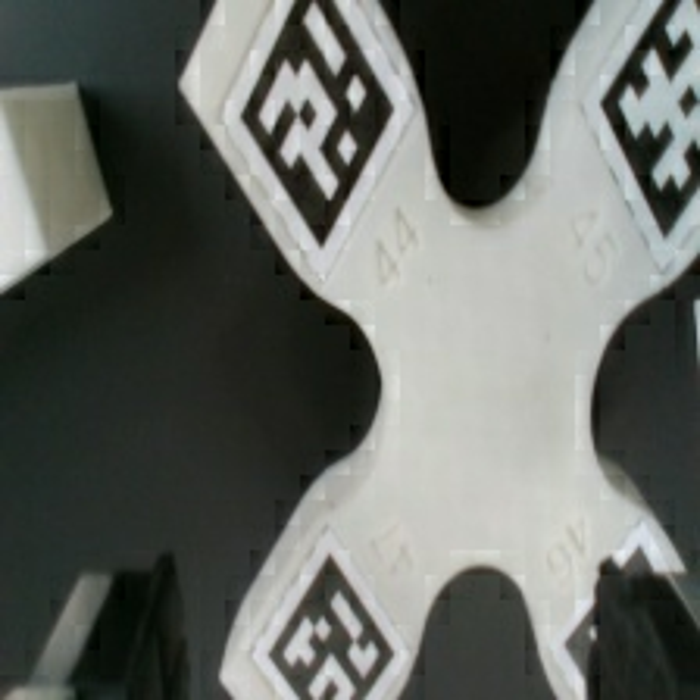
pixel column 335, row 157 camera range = 9.0 cm
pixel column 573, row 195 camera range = 9.2 cm
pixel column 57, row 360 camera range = 13.8 cm
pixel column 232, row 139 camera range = 8.9 cm
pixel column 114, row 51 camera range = 12.4 cm
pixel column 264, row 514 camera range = 14.6 cm
